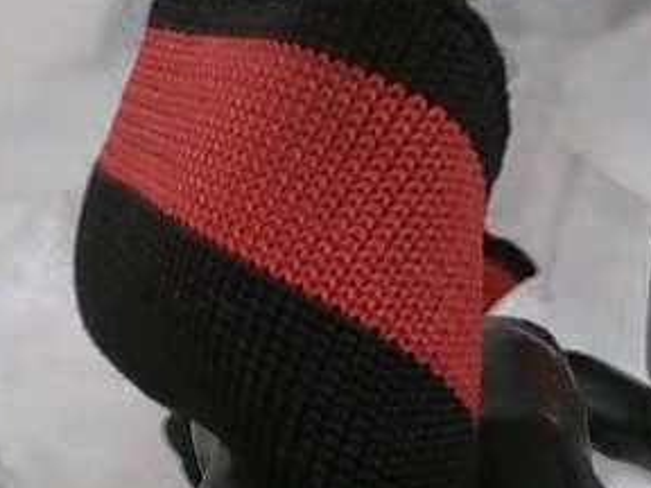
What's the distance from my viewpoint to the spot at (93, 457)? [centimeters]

74.5 cm

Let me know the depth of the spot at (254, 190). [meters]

0.059 m

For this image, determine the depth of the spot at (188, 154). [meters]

0.063 m

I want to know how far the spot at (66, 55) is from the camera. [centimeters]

89.6 cm

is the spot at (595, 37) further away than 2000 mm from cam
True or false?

false

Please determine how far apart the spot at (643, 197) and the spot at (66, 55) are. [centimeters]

56.0 cm

